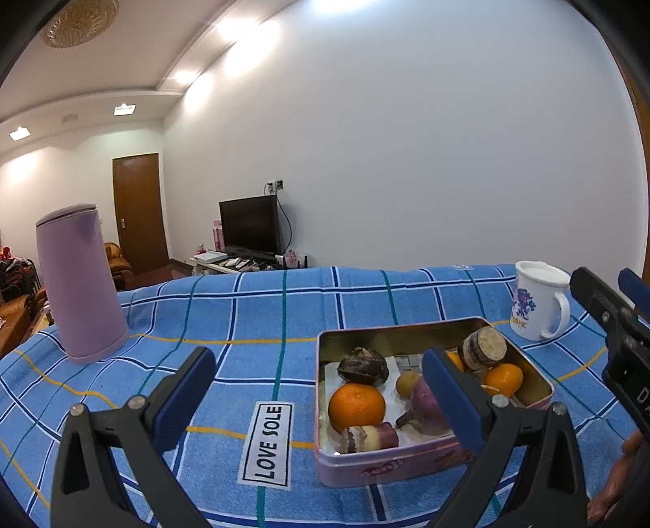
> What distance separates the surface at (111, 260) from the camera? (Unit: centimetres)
255.0
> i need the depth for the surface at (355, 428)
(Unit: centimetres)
14.6
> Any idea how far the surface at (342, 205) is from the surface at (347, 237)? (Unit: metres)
0.206
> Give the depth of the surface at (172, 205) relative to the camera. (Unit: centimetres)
338.3
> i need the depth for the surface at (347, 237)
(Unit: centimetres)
155.1
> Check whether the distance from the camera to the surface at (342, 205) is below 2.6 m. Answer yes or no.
yes
